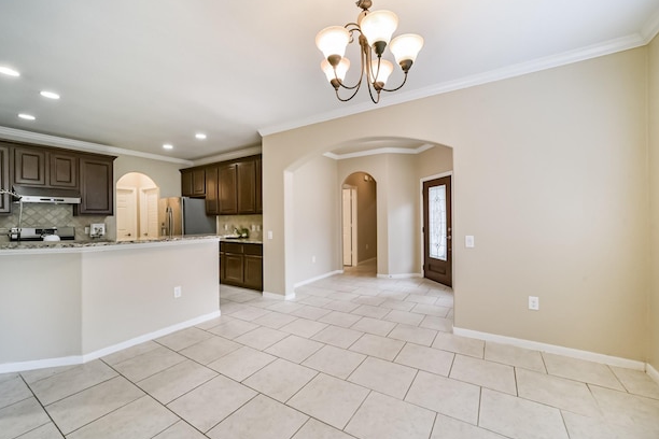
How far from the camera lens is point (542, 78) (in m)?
2.67

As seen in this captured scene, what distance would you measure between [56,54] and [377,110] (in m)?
3.23

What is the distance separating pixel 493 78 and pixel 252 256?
169 inches

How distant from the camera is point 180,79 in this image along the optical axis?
2.82 metres

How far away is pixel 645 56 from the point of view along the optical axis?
2.32 metres

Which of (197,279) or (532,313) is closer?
(532,313)

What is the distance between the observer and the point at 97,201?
193 inches

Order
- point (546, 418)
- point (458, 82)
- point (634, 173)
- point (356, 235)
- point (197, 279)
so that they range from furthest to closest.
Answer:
point (356, 235) > point (197, 279) > point (458, 82) > point (634, 173) > point (546, 418)

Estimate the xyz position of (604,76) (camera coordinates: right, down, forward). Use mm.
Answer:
(2438, -1268, 2460)

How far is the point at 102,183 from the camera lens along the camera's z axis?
4972mm

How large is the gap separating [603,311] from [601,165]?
131 centimetres

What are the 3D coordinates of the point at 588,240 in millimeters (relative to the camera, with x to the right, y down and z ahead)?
(2357, 188, 2546)

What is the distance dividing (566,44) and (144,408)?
14.6 ft

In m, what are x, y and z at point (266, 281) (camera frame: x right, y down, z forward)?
(-1.07, 1.04, 4.61)

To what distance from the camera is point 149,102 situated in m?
3.38

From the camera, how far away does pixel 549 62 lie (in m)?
2.61

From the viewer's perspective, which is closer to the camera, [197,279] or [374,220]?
[197,279]

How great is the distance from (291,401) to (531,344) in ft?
7.87

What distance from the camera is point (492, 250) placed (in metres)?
2.92

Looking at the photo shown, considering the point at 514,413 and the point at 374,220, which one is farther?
the point at 374,220

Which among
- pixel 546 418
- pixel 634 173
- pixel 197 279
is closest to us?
pixel 546 418

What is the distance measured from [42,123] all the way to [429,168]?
6542 millimetres

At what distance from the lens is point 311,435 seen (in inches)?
66.5
